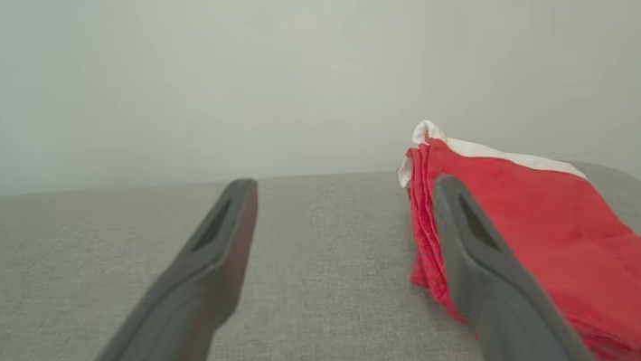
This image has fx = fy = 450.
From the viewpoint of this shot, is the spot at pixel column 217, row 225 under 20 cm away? yes
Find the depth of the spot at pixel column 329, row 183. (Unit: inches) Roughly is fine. 16 in
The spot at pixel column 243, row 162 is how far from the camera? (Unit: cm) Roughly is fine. 59 cm
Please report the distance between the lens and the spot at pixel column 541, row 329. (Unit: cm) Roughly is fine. 7 cm
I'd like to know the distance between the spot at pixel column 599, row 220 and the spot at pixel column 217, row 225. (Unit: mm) 293 mm
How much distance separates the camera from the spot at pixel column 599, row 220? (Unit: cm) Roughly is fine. 29 cm
